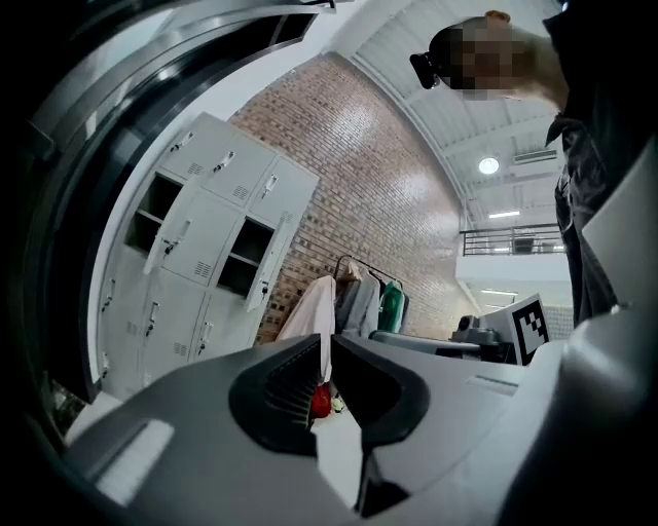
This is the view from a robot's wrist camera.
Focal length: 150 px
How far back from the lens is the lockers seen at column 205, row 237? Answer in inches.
25.9 in.
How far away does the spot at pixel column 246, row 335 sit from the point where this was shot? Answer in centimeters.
Around 76.3 cm.
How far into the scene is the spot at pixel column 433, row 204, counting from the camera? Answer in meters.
3.139 m, roughly.
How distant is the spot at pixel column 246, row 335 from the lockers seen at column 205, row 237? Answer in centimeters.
It's about 56.9 cm.
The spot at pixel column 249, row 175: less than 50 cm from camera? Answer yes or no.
no
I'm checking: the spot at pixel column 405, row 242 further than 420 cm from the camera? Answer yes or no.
no
